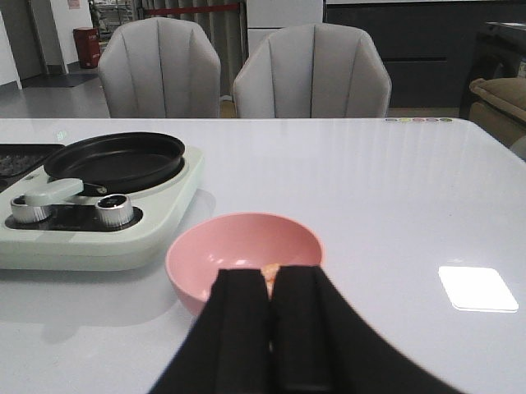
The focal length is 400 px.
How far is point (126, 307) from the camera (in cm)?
36.9
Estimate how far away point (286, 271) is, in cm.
11.0
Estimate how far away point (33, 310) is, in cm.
36.8
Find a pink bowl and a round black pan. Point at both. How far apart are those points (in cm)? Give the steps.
Pink bowl: at (245, 240), depth ≈ 39.2 cm
Round black pan: at (123, 163), depth ≈ 53.4 cm
Offset across the image ≈ 18.5 cm
Depth offset = 53.4 - 39.2 = 14.2 cm
Distance = √(offset across the image² + depth offset²) = √(18.5² + 14.2²) = 23.3 cm
